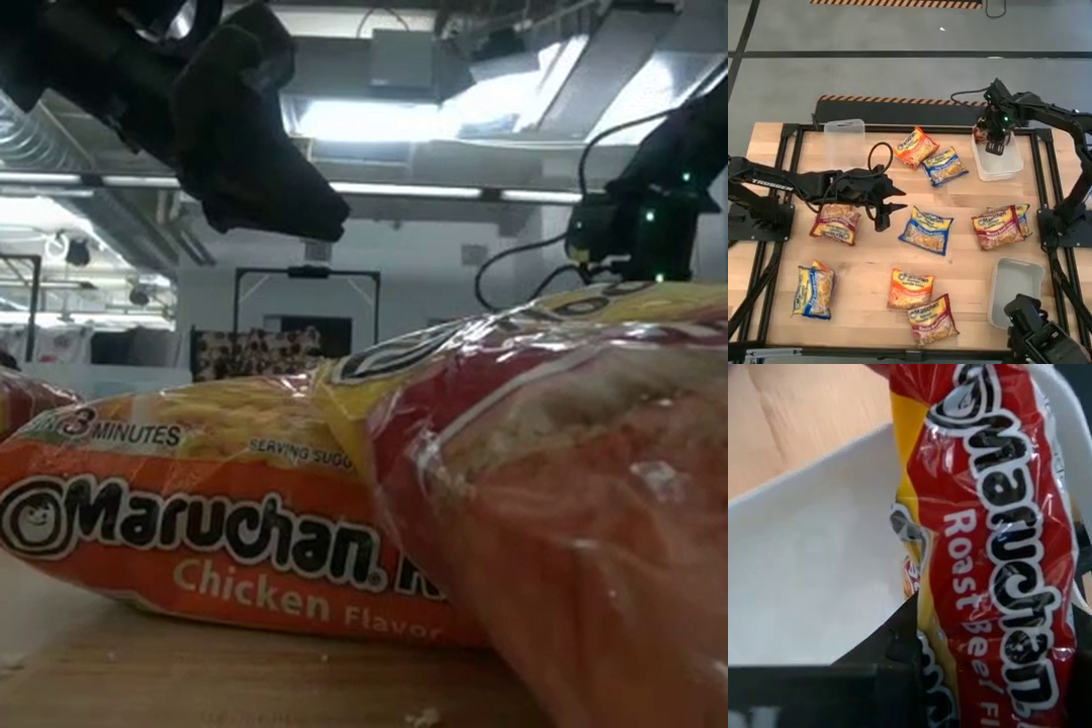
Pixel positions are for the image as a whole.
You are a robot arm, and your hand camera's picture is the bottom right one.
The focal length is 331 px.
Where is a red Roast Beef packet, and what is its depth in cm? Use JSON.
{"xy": [1001, 516], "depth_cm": 6.2}
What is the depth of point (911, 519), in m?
0.07
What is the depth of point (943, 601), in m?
0.06
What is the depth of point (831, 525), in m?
0.16
